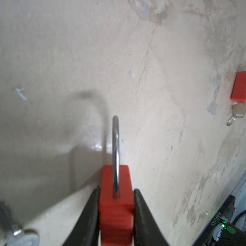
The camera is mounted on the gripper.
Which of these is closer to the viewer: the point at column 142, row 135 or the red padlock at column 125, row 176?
the red padlock at column 125, row 176

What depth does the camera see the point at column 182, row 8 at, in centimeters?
13.2 centimeters

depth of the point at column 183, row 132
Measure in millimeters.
178 millimeters

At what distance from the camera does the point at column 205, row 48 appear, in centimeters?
17.0 centimeters

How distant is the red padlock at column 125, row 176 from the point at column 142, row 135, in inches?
1.8 inches

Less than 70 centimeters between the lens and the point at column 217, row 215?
yes

